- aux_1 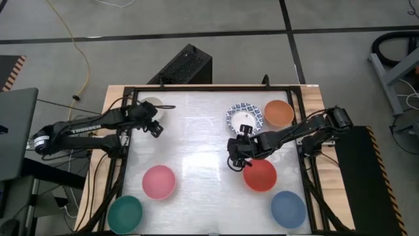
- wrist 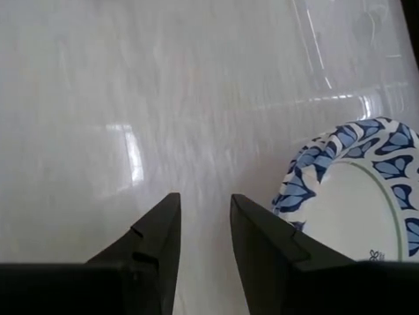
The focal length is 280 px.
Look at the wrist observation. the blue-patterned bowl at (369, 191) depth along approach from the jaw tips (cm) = 11.4
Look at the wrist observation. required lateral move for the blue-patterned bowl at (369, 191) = right
